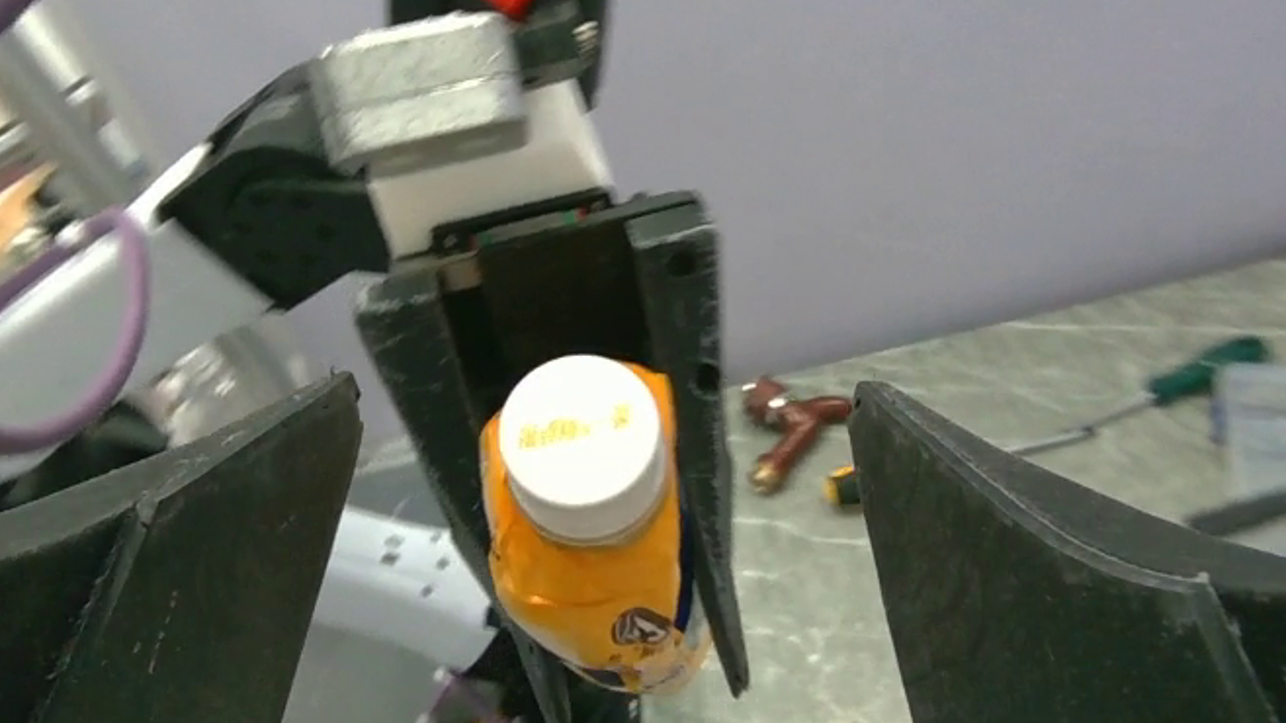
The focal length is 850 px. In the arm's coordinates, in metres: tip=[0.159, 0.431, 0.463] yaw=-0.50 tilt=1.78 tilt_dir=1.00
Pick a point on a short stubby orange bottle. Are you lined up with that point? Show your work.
Short stubby orange bottle: at (591, 540)
Going straight down, the gripper lands at: (613, 427)
Error right in the image ~ -0.009 m
Error up in the image ~ -0.010 m
Image right, in the arm's axes = (cos(yaw), sin(yaw)) = (cos(-0.50), sin(-0.50)) = (0.878, -0.479)
Image up, in the arm's axes = (-sin(yaw), cos(yaw)) = (0.479, 0.878)
Move = error right * image right + error up * image up = -0.009 * (0.878, -0.479) + (-0.010) * (0.479, 0.878) = (-0.013, -0.004) m
Goal = tip + move = (0.159, 0.431) + (-0.013, -0.004) = (0.146, 0.427) m
Distance to move = sqrt((-0.013)**2 + (-0.004)**2) = 0.014 m
Lined up (within 0.02 m)? 0.014 < 0.02, so yes
